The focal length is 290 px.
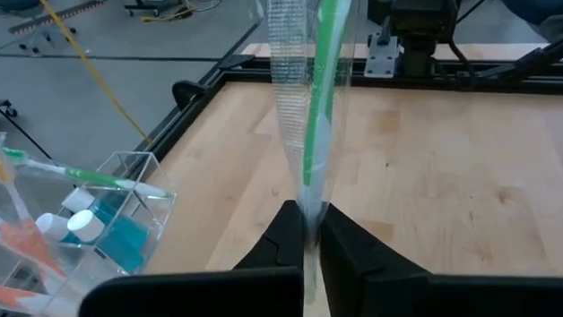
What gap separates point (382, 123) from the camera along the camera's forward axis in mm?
440

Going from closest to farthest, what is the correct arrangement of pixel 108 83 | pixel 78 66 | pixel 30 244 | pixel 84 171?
1. pixel 30 244
2. pixel 84 171
3. pixel 108 83
4. pixel 78 66

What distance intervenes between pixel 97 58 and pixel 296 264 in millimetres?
3780

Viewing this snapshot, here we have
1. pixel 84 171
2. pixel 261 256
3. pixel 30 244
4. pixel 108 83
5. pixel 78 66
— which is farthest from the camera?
pixel 78 66

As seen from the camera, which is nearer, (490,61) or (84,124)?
(490,61)

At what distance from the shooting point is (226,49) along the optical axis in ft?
9.131

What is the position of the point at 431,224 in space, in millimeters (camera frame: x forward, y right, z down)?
(310, 163, 71)

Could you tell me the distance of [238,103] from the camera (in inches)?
21.13

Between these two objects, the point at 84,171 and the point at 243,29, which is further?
the point at 243,29

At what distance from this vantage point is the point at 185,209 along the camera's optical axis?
0.376 m

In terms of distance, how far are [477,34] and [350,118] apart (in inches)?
85.38

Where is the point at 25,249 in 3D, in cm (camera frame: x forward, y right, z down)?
(24.1, -21.3, 7.6)

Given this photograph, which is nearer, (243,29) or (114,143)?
(114,143)

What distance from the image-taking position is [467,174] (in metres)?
0.349

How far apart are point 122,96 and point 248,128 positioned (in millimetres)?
2390

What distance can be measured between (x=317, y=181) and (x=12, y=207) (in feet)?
0.910

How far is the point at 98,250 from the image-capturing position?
272 mm

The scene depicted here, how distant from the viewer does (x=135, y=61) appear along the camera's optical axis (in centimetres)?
290.4

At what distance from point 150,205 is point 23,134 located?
2559mm

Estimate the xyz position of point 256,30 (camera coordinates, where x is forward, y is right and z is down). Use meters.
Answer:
(3.016, -0.254, -1.321)

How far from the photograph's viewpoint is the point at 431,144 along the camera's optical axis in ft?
1.292

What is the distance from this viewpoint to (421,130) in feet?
1.369

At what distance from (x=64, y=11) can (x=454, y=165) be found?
5621mm
